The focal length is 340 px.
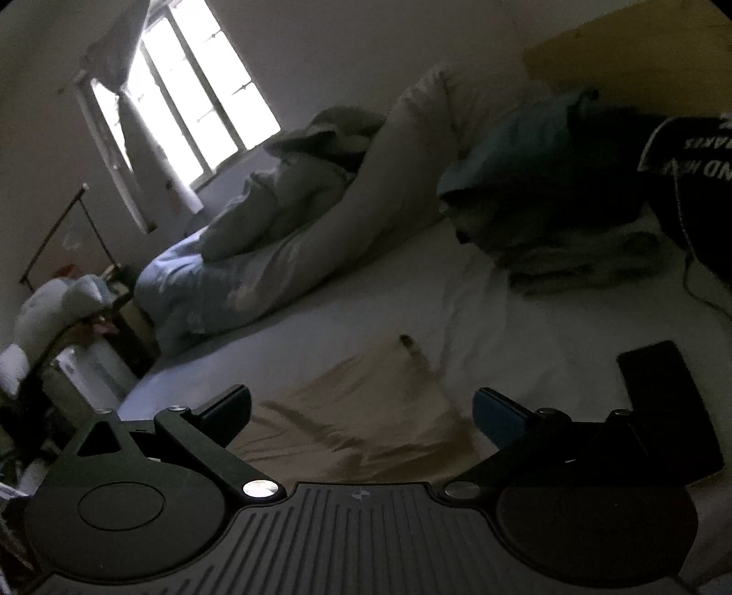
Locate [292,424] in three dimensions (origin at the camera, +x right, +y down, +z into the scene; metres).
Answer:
(-0.096, 0.170, 0.453)

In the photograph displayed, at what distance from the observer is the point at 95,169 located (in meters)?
1.363

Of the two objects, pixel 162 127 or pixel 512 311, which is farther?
pixel 162 127

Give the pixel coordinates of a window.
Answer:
(192, 92)

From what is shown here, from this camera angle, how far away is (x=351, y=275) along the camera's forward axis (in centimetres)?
86.2

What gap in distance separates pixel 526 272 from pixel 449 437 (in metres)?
0.257

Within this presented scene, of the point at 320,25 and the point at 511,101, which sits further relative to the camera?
the point at 320,25

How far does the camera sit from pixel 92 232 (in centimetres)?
142.1

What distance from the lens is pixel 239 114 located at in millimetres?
1383

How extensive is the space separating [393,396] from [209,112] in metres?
1.634

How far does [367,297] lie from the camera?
706 mm

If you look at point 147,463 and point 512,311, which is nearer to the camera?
point 147,463

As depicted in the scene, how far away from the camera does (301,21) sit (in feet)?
3.625

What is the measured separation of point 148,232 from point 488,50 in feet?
6.148

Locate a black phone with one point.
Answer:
(659, 380)

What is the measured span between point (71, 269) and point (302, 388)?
74.57 inches

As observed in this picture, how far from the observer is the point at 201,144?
1443mm

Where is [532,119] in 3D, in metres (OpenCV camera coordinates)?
(0.241, -0.259, 0.385)

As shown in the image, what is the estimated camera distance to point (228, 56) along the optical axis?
123.9 centimetres
